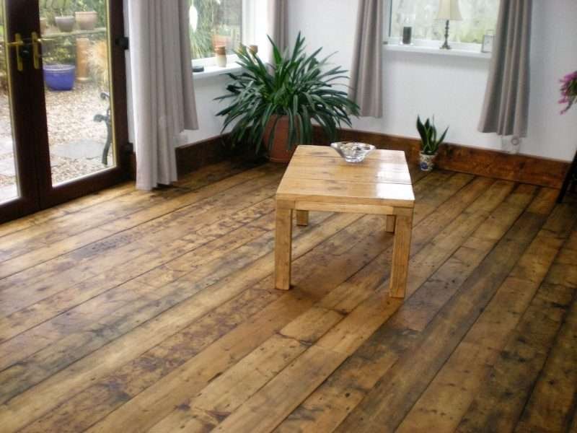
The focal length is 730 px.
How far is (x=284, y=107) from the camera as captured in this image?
5.20m

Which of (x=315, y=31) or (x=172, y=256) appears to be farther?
(x=315, y=31)

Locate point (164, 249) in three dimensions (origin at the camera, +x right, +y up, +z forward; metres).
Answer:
(-0.64, -0.17, 3.78)

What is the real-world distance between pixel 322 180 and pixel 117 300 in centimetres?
108

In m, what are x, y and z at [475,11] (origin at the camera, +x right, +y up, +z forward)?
(1.32, 1.45, 5.16)

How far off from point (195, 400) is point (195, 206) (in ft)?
6.93

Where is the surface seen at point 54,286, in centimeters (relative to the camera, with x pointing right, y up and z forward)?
(-106, -32, 330)

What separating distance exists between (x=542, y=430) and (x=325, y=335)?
91 cm

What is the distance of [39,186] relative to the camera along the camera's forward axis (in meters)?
4.20

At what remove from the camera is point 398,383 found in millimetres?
2635

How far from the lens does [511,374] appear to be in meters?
2.71

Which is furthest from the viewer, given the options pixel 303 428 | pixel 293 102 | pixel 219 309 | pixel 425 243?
pixel 293 102

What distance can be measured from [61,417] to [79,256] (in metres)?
1.39

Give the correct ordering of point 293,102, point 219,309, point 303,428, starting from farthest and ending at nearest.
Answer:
point 293,102
point 219,309
point 303,428

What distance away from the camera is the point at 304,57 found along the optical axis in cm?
532

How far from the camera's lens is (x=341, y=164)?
375 cm

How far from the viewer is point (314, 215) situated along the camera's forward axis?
4.39m

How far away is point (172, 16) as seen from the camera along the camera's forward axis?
4523 millimetres

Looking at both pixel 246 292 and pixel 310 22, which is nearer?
pixel 246 292

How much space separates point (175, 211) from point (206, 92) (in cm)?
128

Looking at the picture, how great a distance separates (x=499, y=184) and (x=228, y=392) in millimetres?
3241

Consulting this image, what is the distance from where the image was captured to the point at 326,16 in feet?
18.6

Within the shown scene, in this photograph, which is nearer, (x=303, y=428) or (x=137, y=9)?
(x=303, y=428)
